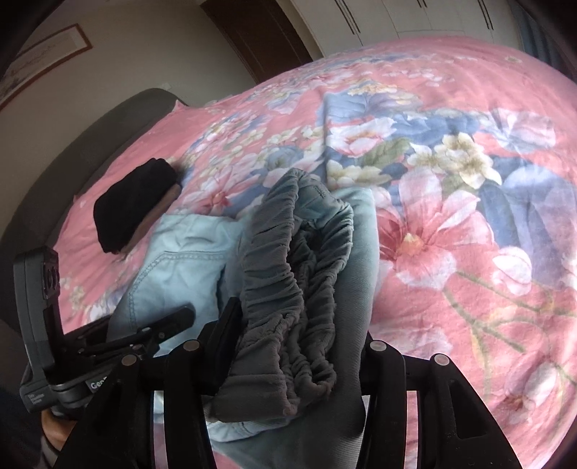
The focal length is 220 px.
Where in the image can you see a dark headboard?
[90,144]

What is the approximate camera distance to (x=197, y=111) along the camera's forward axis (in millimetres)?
991

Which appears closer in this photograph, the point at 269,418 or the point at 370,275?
the point at 269,418

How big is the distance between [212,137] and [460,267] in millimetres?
593

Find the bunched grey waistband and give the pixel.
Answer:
[295,288]

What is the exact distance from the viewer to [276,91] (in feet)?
1.729

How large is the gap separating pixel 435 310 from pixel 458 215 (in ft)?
0.219

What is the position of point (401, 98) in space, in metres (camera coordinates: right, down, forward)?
(0.157, -0.206, 0.227)

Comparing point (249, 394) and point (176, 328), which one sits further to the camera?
point (176, 328)

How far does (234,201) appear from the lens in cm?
26.6

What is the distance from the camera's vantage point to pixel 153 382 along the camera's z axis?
0.061 metres

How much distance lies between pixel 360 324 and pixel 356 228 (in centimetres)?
5.8

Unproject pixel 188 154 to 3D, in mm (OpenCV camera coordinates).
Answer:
(-276, -257, 535)

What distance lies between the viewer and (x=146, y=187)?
1.244 ft

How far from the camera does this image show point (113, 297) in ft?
1.007

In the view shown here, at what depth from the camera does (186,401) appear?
0.166 ft

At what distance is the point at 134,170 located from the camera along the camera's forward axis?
17.35 inches

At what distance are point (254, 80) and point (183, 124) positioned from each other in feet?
8.487

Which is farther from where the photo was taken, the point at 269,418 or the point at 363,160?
the point at 363,160
